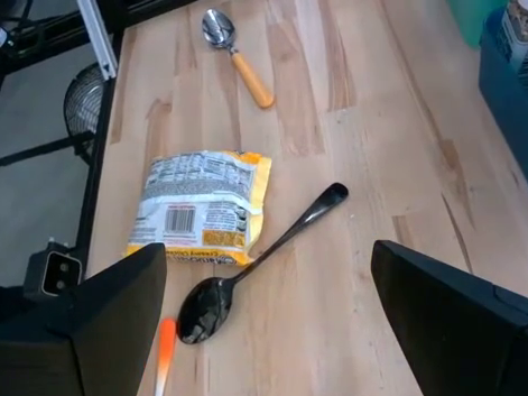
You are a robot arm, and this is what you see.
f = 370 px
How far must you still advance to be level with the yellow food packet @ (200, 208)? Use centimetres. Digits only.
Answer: 21.4
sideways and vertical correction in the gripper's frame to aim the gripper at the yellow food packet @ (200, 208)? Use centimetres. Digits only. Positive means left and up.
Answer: [5.0, -6.9]
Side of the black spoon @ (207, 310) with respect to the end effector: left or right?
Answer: left
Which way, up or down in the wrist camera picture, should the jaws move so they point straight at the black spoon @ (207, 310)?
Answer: down
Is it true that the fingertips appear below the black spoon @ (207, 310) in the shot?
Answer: no
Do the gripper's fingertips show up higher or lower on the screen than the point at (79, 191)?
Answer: lower
